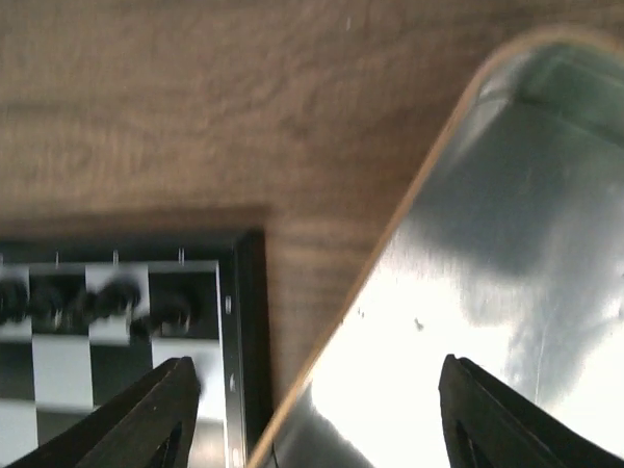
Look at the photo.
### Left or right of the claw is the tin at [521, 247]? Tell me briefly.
Confirmed: right.

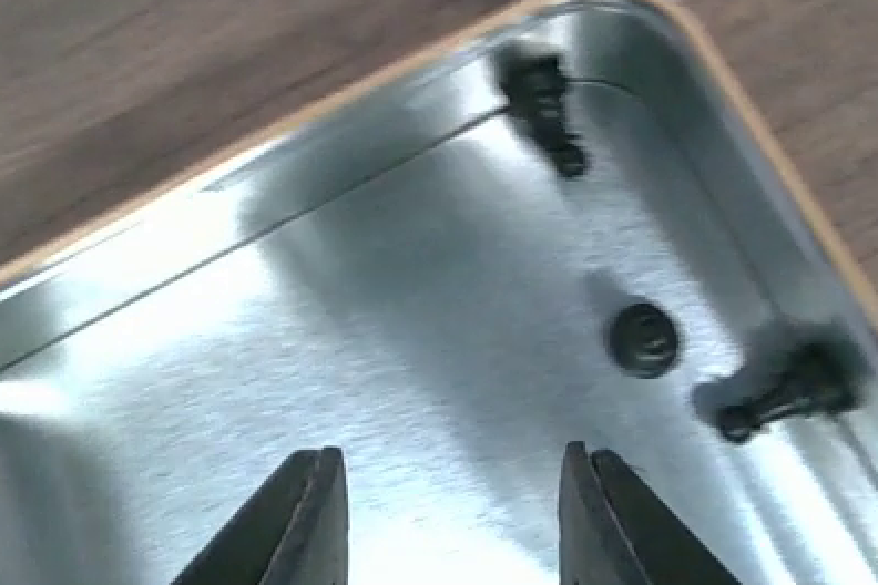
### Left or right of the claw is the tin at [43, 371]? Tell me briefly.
Confirmed: left.

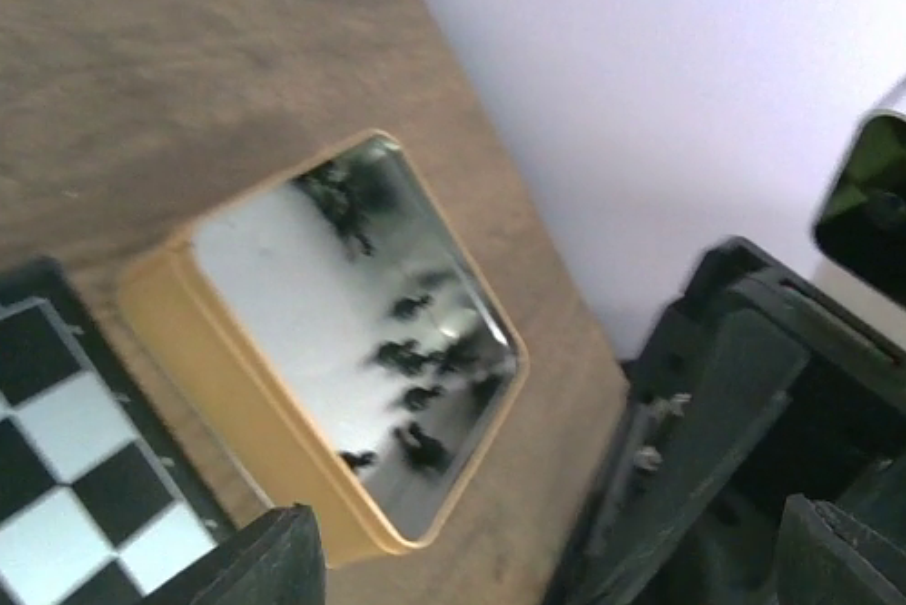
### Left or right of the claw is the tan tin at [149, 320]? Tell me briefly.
Confirmed: left.

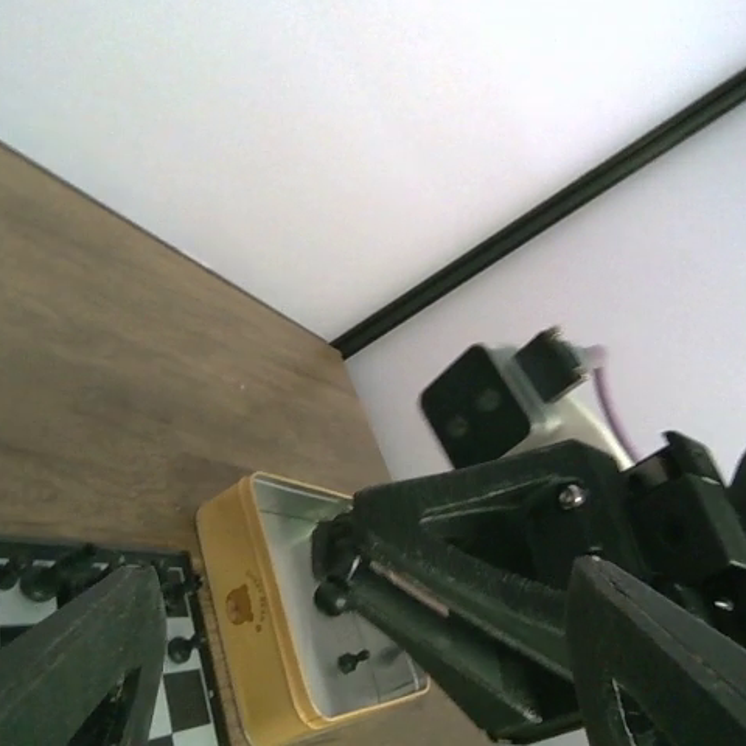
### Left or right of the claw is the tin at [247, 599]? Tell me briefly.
Confirmed: left.

